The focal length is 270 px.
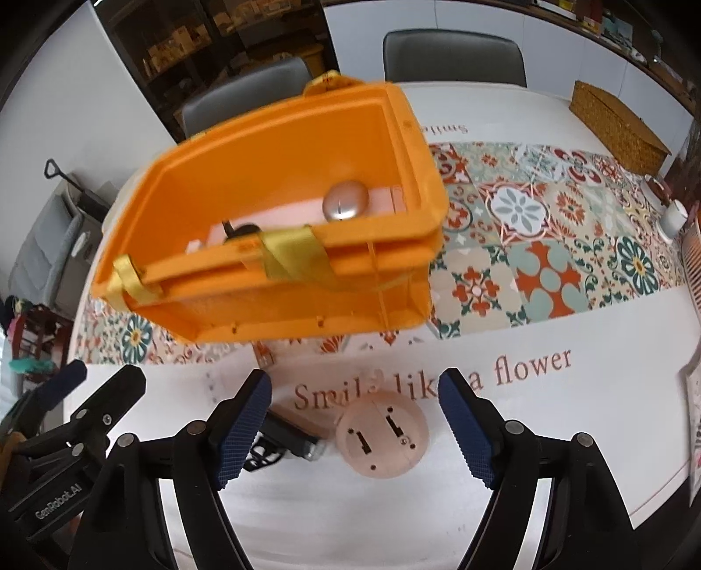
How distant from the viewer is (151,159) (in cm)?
122.5

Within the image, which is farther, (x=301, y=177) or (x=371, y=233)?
(x=301, y=177)

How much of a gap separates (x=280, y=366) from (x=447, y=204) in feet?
0.695

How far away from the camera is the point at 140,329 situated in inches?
12.37

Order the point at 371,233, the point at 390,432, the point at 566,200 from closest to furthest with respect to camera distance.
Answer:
the point at 371,233 → the point at 390,432 → the point at 566,200

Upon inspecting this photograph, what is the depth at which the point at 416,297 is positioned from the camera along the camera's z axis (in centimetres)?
23.0

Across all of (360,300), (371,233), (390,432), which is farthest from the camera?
(360,300)

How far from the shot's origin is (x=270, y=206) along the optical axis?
322 mm

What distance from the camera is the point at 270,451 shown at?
200 millimetres

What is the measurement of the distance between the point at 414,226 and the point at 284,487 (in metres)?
0.244

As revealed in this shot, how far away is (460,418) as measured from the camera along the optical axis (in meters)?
0.090

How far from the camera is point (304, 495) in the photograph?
0.200 m

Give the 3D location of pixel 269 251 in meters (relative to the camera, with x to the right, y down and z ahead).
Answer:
(-0.038, -0.023, 0.115)

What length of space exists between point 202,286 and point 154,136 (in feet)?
5.840

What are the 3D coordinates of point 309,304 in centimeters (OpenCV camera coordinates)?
(-3.7, 0.1, 22.1)

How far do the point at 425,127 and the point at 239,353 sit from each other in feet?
1.426

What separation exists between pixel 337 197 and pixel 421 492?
300mm

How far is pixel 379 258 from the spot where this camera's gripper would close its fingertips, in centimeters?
6.2

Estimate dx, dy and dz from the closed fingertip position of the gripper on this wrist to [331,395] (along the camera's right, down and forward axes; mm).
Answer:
(-23, 48, 107)

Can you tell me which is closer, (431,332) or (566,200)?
(431,332)

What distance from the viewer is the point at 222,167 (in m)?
0.254

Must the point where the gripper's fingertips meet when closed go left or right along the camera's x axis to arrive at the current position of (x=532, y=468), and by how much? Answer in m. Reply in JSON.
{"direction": "right", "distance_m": 0.049}

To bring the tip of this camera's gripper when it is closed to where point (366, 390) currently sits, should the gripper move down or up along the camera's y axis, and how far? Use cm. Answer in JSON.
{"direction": "down", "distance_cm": 4.2}

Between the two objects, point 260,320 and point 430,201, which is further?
point 260,320

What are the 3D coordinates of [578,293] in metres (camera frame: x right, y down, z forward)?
(0.249, -0.010, 0.225)

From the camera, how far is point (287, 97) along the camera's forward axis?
504 millimetres

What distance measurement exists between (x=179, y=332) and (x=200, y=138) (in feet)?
0.700
